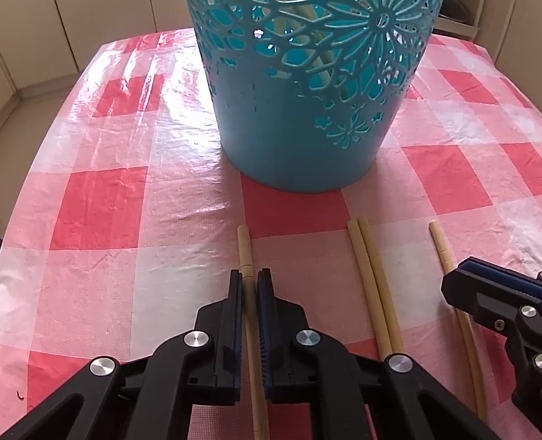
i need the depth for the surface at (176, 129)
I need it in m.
0.189 m

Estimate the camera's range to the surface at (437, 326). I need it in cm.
12.2 cm

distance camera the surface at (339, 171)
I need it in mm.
151 mm

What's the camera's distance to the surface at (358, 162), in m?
0.153 m

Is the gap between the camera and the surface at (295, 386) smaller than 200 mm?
yes

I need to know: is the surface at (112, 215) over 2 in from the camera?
yes

